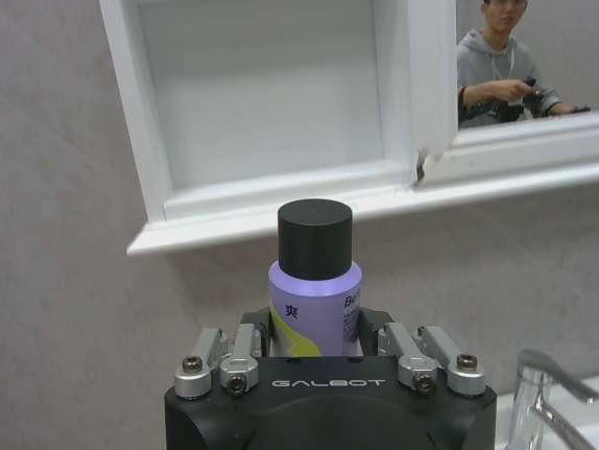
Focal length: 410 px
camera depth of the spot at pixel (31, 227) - 48 cm
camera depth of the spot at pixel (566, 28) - 47 cm
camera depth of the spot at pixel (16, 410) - 54 cm
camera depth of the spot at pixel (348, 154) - 50 cm
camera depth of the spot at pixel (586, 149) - 45 cm
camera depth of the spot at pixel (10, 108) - 45 cm
